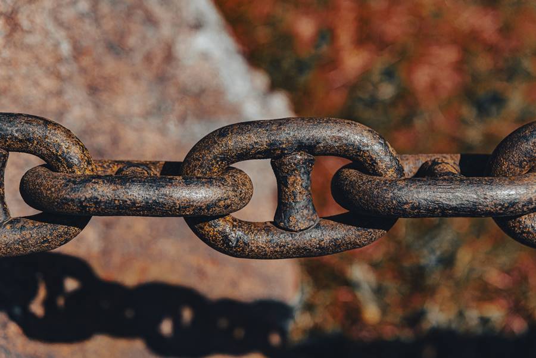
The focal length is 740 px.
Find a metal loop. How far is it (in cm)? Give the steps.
Location: (136, 190)
Edges: (20, 189), (252, 190)
Span in pixels = √((252 - 20)² + (190 - 189)²) = 232 px
Actual span ≈ 15.0 cm
Depth = focal length × actual span / span in pixels = 740 × 15.0 / 232 = 47.8 cm
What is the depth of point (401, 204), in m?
0.485
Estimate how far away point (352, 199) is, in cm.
50.6
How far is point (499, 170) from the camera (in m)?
0.519
